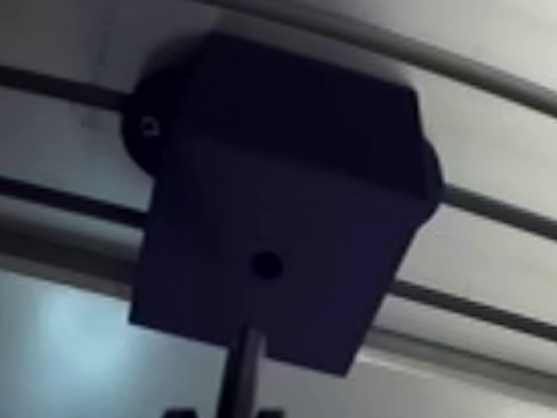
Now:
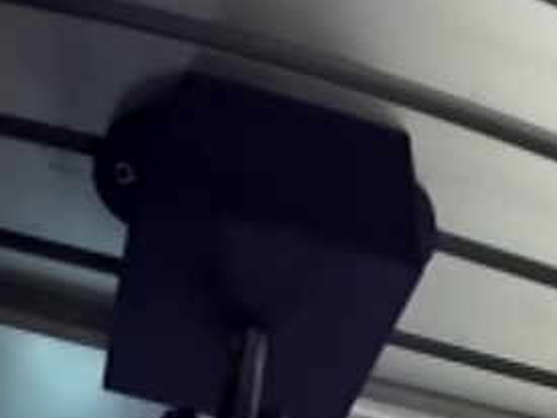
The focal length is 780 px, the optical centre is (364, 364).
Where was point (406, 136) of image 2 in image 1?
[413, 93]
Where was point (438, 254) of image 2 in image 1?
[442, 206]
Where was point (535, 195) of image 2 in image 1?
[535, 150]
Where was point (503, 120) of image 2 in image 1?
[504, 79]
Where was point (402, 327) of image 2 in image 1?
[405, 278]
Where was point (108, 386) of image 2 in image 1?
[134, 324]
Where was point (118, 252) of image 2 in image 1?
[145, 206]
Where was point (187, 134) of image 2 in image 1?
[212, 83]
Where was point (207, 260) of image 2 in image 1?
[231, 193]
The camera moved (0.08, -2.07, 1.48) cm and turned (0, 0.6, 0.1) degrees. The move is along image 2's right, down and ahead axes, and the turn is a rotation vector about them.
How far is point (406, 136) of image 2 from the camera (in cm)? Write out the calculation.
Match in image 1: (413, 93)
Lens distortion: too large to triangulate
Depth ≈ 23.9 cm
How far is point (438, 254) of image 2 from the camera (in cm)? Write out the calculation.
Match in image 1: (442, 206)
Lens distortion: small
With the camera's turn undone = (442, 206) rotated by (0, -0.6, -0.1) degrees = (433, 206)
Shift in y = 206 - 254 = -48 px
Pixels from centre = 206 - 364 = -158 px
Depth = (focal length × move down - pixels from centre × move ahead) / shift = (780 × (-2.07) - (-158) × 1.48) / (-48) = (-1614.6 - (-233.84)) / (-48) = -1380.76 / (-48) = 28.8 cm
